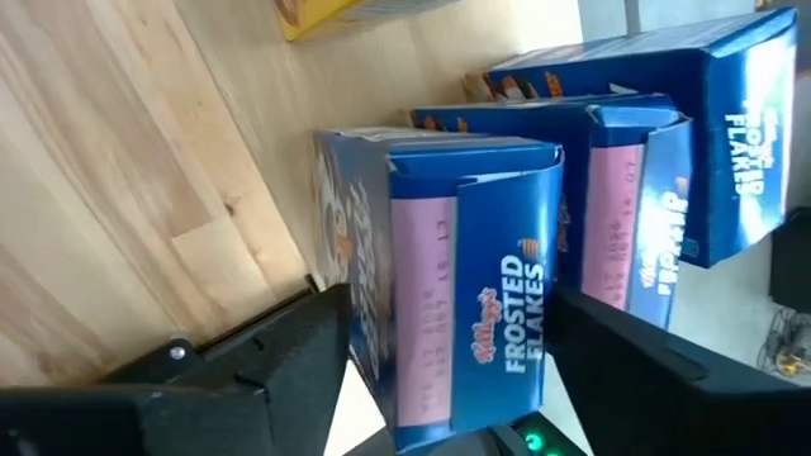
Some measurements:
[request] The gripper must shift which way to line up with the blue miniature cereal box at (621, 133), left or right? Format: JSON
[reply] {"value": "right"}
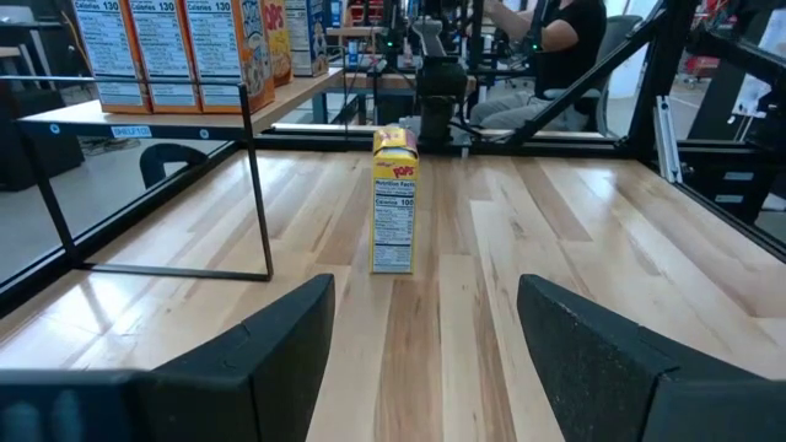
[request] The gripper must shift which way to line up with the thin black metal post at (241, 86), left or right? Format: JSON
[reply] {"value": "left"}
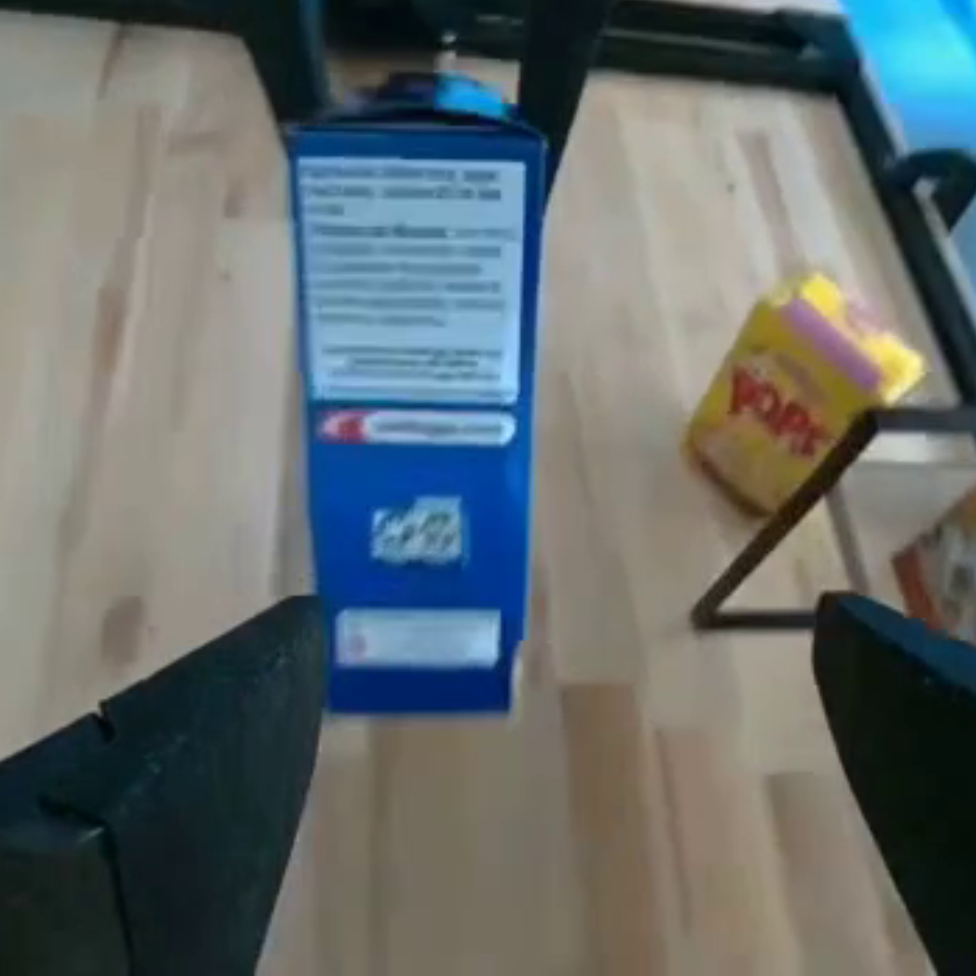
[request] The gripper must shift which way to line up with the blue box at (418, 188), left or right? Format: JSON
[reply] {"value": "left"}
